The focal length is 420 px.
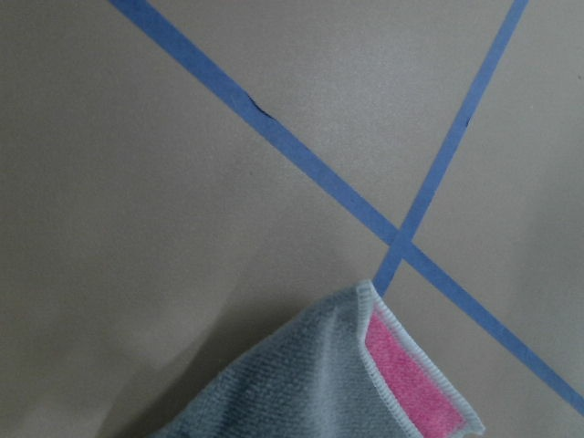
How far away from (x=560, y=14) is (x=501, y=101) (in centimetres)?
9.2

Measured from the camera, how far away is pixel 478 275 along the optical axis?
0.239 metres

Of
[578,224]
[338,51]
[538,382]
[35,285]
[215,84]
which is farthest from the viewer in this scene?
[578,224]

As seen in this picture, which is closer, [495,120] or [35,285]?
[35,285]

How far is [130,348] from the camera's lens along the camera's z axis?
0.154 m

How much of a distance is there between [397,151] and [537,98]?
12.3 centimetres

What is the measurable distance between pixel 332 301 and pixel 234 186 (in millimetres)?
62

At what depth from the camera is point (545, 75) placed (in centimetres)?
27.0

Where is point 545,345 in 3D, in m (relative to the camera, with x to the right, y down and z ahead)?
(0.161, 0.079, 0.268)

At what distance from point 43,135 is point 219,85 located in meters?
0.066

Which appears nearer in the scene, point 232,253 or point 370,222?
point 232,253

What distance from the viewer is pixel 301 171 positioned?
0.614ft

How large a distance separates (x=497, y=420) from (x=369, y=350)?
0.400 feet

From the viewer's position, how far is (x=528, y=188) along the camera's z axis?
261mm

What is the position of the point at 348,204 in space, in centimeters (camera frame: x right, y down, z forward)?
(2.6, -0.7, 19.8)

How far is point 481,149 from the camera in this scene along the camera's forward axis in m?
0.241

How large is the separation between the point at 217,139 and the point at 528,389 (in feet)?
0.787

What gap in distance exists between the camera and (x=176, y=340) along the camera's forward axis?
0.529 feet

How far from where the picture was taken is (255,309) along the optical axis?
17.6 cm

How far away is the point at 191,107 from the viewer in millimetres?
165

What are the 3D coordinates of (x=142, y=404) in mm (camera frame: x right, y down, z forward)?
(-55, 68, 155)

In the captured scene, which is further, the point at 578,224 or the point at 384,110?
the point at 578,224

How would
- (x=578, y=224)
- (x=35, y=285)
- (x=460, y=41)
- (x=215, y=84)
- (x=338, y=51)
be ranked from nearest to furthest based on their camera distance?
(x=35, y=285)
(x=215, y=84)
(x=338, y=51)
(x=460, y=41)
(x=578, y=224)
